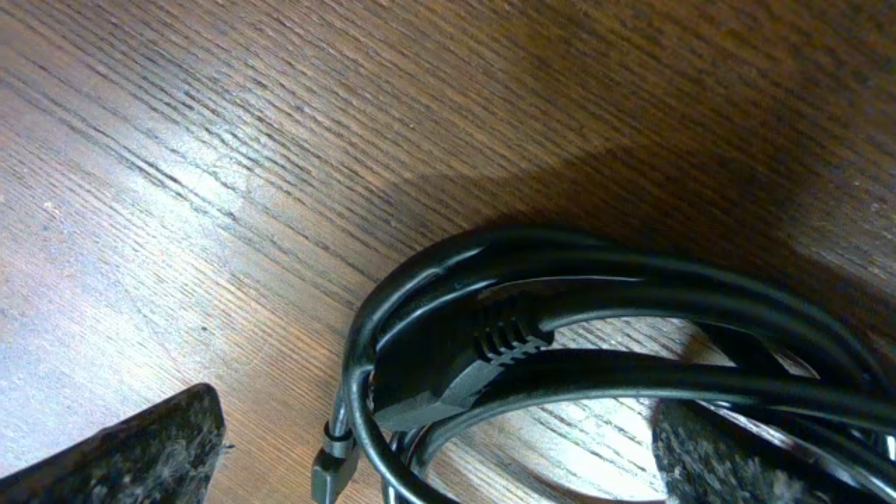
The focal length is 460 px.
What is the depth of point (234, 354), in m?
0.13
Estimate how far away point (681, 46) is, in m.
0.07
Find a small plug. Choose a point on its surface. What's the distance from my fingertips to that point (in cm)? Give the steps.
Where the fingertips would meet: pixel (444, 414), depth: about 9.5 cm
Small plug: pixel (333, 466), depth: about 12.6 cm
Forward = object depth - fingertip depth = 12.6 - 9.5 = 3.1 cm
Right of the fingertips: about -3.1 cm
Down from the fingertips: about 2.6 cm
Distance = sqrt(forward^2 + right^2 + down^2) = sqrt(3.1^2 + (-3.1)^2 + 2.6^2) = 5.1 cm
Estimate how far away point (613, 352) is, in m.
0.09
